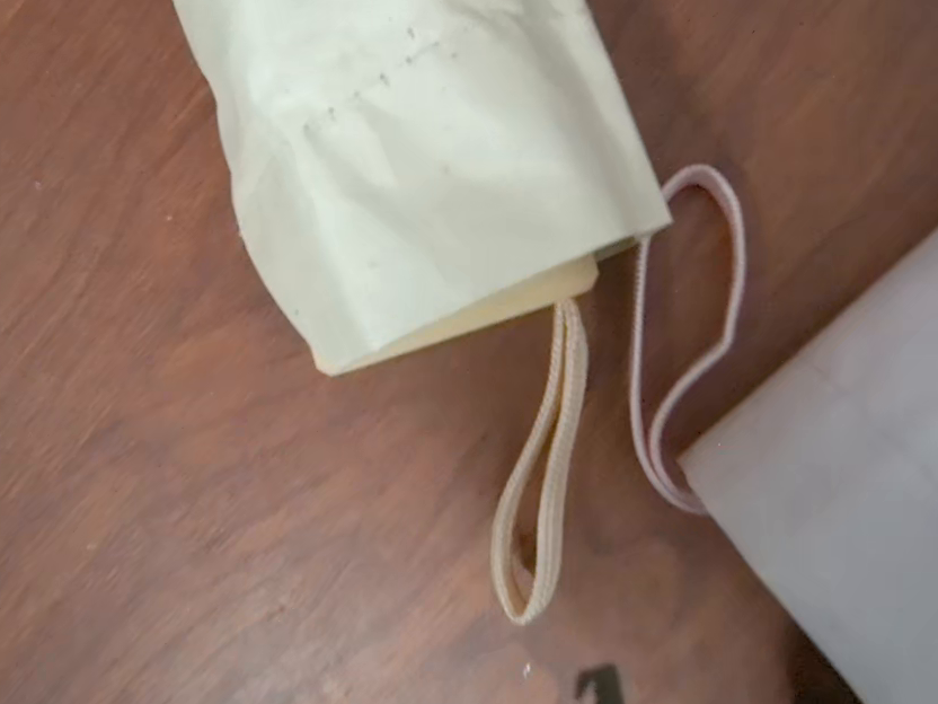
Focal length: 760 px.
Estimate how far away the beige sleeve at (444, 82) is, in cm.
12.4
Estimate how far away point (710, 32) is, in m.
0.143
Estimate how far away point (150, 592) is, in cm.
16.5
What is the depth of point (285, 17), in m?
0.118
